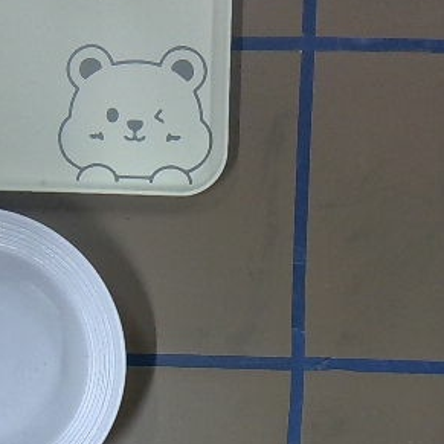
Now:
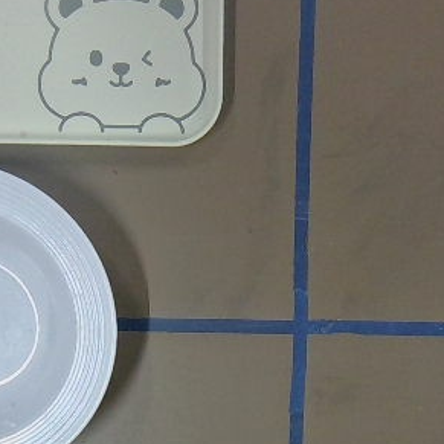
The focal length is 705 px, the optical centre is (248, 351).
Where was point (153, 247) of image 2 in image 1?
[161, 288]
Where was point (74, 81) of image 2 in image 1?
[91, 135]
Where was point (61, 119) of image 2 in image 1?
[79, 170]
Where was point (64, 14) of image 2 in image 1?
[84, 75]
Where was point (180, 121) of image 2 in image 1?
[189, 173]
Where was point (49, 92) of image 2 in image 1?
[68, 145]
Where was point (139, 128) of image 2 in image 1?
[150, 179]
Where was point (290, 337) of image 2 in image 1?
[288, 373]
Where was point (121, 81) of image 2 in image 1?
[135, 136]
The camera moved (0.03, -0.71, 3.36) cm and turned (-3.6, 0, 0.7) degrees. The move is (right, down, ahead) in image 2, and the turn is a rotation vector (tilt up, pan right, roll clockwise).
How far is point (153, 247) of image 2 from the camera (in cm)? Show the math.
Same point in image 1: (161, 288)
Lens distortion: small
With the camera's turn undone = (161, 288) rotated by (3.6, 0, -0.7) degrees = (159, 244)
Disparity in x = 159 - 153 = 6 px, too small to triangulate
Estimated depth: about 50.3 cm
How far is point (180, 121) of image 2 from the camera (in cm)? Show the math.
Same point in image 1: (189, 173)
Lens distortion: small
With the camera's turn undone = (189, 173) rotated by (3.6, 0, -0.7) degrees = (185, 126)
Disparity in x = 185 - 180 = 5 px, too small to triangulate
Estimated depth: about 48.9 cm
